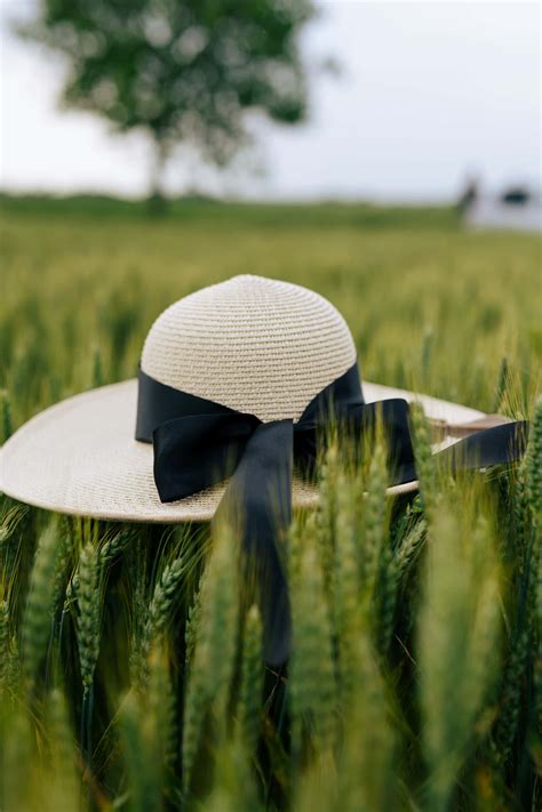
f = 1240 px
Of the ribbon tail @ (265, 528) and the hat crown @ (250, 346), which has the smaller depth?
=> The ribbon tail.
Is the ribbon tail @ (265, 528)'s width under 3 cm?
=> No.
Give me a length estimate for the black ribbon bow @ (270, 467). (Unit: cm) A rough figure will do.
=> 30 cm.
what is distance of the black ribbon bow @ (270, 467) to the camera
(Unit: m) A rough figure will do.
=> 0.97 m.
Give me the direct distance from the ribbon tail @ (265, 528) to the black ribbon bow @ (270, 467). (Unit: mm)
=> 74 mm.
